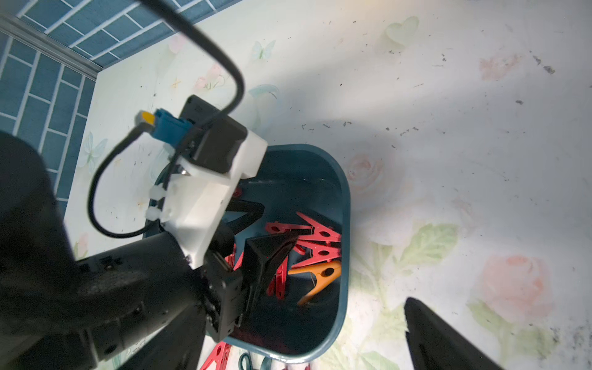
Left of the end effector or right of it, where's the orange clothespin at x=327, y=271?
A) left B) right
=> B
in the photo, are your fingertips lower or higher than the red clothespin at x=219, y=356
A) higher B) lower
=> A
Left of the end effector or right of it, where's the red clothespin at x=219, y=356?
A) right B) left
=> B
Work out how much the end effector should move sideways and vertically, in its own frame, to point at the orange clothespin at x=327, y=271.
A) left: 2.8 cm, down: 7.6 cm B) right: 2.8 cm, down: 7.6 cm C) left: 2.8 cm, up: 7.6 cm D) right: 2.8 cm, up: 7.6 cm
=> B
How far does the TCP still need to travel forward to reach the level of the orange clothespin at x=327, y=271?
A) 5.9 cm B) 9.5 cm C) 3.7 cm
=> B
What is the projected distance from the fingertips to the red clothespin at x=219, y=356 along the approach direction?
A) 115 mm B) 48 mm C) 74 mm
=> C
